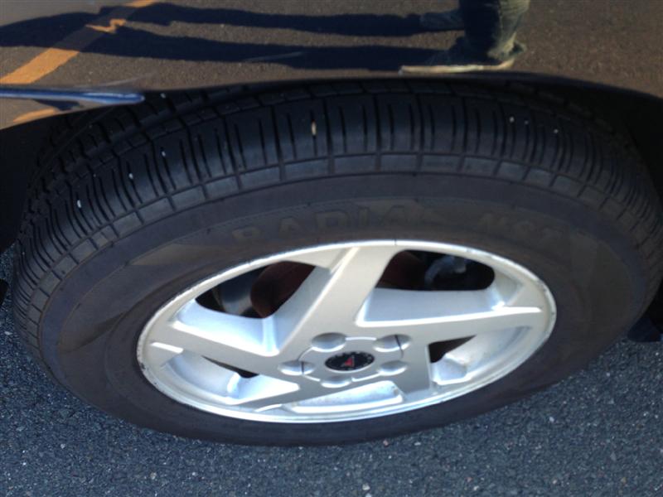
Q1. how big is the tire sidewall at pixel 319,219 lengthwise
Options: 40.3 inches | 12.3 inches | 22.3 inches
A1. 22.3 inches

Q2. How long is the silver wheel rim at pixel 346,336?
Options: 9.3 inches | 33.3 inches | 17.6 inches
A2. 17.6 inches

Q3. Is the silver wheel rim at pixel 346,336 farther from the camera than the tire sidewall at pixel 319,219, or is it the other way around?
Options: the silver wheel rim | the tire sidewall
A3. the silver wheel rim

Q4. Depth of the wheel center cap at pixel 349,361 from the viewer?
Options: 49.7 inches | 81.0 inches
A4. 49.7 inches

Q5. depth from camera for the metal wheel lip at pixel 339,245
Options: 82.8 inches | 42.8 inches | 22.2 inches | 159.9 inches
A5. 42.8 inches

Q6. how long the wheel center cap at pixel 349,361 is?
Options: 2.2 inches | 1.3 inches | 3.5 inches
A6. 2.2 inches

